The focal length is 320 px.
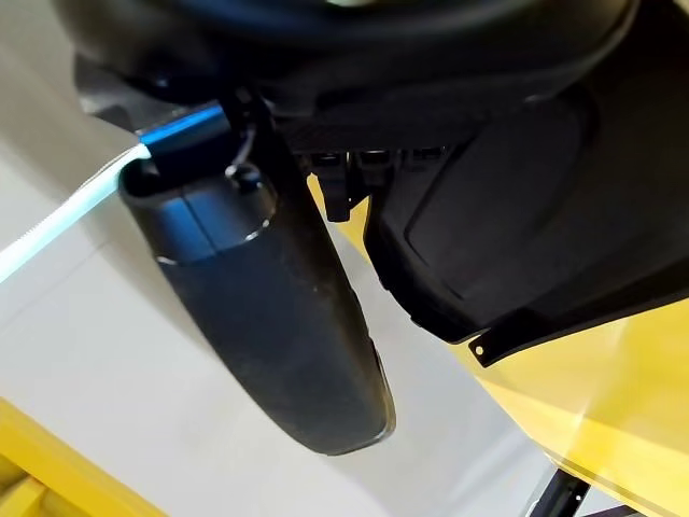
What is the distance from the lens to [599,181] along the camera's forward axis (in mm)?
112

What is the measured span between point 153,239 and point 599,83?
0.12m

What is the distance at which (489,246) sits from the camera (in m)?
0.16

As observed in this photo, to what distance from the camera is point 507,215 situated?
5.70 inches

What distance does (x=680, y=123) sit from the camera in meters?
0.09

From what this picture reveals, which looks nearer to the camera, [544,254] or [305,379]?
[305,379]

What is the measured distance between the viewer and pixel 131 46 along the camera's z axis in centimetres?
4.3

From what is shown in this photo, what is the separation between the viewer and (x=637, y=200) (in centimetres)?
10.8

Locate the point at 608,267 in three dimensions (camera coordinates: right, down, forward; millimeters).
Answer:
(107, 0, 131)

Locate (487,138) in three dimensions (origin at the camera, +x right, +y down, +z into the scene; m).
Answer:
(0.060, -0.054, 0.135)

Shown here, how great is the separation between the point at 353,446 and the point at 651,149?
0.398 ft

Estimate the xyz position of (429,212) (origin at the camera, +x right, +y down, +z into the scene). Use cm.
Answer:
(4.8, -3.1, 18.1)

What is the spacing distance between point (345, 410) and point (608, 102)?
0.384 feet

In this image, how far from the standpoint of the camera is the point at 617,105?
9.6cm

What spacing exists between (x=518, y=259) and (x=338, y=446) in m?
0.13

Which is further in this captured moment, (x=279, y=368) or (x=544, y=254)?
(x=544, y=254)

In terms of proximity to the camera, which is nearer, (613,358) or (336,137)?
(336,137)

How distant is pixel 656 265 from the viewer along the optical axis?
118 millimetres

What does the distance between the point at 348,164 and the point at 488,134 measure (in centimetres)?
6.3

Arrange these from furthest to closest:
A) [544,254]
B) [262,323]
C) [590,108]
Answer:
[544,254], [590,108], [262,323]

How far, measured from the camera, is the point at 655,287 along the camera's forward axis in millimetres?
123

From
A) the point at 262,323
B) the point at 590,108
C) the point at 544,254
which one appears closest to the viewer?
the point at 262,323

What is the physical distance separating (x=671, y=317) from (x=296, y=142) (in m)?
0.18
